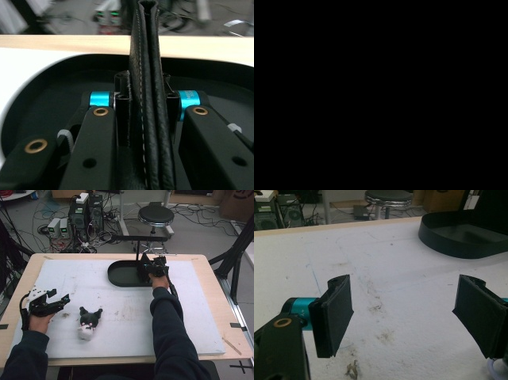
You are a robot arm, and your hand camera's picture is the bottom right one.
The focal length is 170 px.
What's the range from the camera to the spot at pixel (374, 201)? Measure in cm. I'd estimate 105.1 centimetres.
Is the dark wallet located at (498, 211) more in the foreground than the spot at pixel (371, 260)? No.
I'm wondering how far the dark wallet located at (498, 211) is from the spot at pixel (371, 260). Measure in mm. Looks like 314 millimetres.
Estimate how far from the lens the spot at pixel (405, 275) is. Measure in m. The spot at pixel (405, 275) sits about 0.250 metres away.
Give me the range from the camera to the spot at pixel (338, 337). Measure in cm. Looks like 8.6 centimetres.
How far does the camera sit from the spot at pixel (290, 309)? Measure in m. Its depth is about 0.081 metres.
